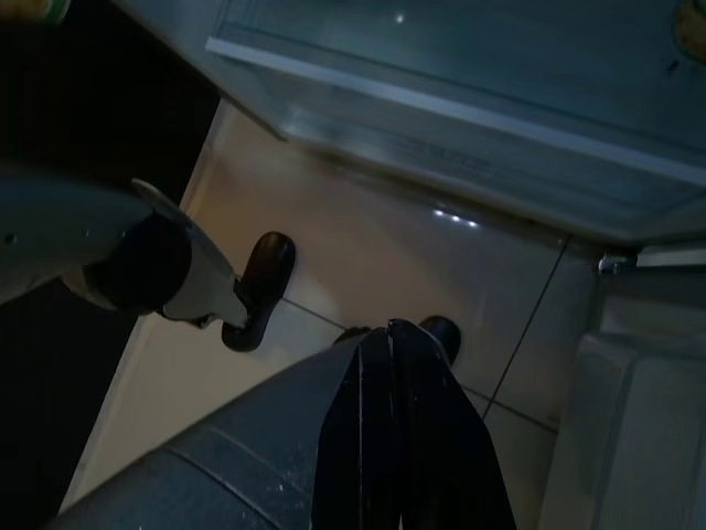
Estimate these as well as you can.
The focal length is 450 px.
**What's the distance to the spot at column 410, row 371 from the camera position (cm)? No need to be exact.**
Roughly 8 cm.

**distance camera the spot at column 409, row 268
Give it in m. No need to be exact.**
I'd say 0.67 m.

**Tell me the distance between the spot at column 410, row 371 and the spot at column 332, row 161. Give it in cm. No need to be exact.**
Around 65 cm, point to point.

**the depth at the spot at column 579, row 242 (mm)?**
Roughly 610 mm from the viewpoint.

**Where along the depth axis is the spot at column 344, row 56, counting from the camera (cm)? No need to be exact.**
Approximately 42 cm.

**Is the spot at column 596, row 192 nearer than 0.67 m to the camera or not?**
yes

